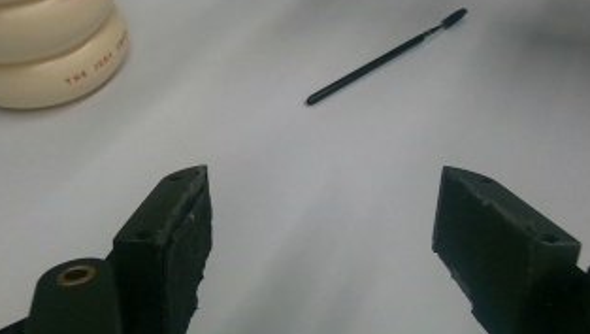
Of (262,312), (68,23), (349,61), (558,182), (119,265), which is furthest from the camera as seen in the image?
(349,61)

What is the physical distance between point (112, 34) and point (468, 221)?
226 mm

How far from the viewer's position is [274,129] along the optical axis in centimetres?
24.6

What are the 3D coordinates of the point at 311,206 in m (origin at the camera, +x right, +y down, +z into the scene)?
(0.009, 0.021, 0.218)

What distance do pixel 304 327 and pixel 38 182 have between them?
153 mm

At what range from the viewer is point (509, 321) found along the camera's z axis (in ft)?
0.243

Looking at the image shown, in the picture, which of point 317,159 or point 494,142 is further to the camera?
point 494,142

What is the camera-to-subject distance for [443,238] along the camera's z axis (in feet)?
0.320

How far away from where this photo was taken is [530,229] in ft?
0.235

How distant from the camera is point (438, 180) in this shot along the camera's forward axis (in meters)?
0.239

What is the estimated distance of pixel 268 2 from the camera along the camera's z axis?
320 millimetres

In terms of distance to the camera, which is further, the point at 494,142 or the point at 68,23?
the point at 494,142

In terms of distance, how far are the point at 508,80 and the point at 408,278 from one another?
0.596 feet

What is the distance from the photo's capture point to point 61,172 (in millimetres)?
213

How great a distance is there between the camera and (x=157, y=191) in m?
0.087

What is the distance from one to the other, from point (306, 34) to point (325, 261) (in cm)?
17.5

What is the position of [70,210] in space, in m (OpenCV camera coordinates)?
(-0.112, 0.022, 0.201)

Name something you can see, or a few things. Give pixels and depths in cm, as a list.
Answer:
- holder [12,38]: 19.3 cm
- thin brush [391,55]: 29.4 cm
